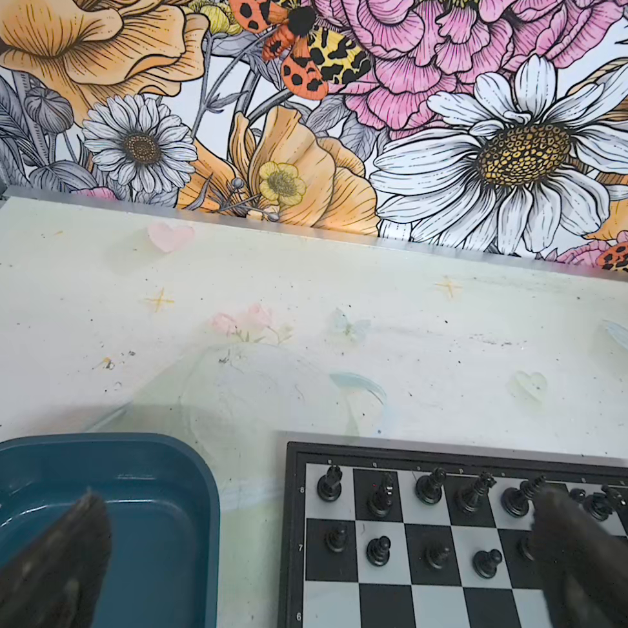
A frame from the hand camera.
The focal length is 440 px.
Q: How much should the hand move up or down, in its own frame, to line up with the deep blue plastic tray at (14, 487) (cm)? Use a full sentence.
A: For the arm to point straight at the deep blue plastic tray at (14, 487), its up/down shift in the gripper's own frame is 15.3 cm down.
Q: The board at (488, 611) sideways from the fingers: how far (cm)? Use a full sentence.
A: The off-center distance of the board from the gripper centerline is 11.0 cm to the right.
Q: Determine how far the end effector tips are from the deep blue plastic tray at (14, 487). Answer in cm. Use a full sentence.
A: Distance from the claw tips to the deep blue plastic tray is estimated at 28.2 cm.
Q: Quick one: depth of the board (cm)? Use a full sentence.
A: In camera coordinates, the board has a depth of 28.5 cm.
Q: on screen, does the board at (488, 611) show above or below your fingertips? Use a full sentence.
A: In the photo, the board at (488, 611) is below the fingertips.
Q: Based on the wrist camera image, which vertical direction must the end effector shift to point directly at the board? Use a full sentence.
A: In this camera frame, the fingers aim at the board once they move down.
